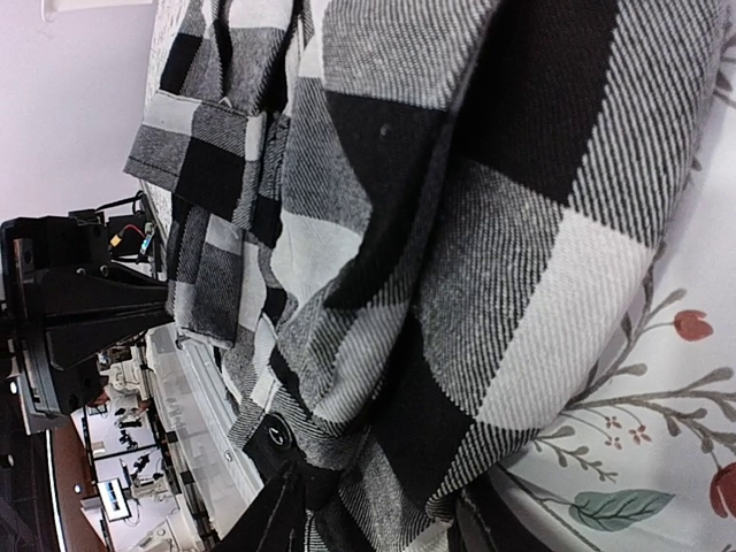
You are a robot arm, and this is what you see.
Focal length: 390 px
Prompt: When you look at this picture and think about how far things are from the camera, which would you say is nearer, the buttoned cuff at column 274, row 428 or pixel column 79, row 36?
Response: buttoned cuff at column 274, row 428

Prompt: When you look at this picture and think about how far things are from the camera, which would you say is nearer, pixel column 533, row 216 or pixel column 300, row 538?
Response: pixel column 533, row 216

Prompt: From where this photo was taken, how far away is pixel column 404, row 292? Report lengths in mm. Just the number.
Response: 76

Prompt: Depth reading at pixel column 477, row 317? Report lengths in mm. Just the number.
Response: 64

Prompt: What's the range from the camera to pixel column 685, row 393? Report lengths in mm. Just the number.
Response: 50

